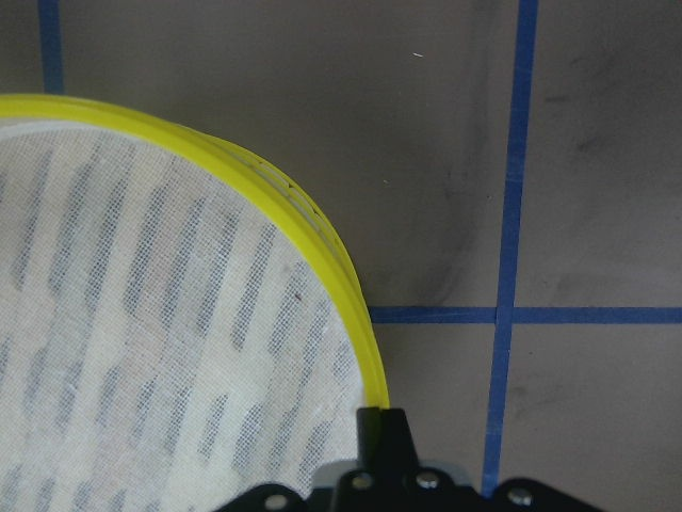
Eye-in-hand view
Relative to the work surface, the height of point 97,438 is 86 millimetres.
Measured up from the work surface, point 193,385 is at 84 millimetres.
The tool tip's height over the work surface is 119 millimetres.
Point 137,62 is 0 millimetres above the work surface.
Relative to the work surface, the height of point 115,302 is 83 millimetres.
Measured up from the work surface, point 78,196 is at 83 millimetres.
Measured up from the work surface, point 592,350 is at 0 millimetres.
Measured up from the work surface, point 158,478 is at 89 millimetres.
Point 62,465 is 88 millimetres above the work surface.
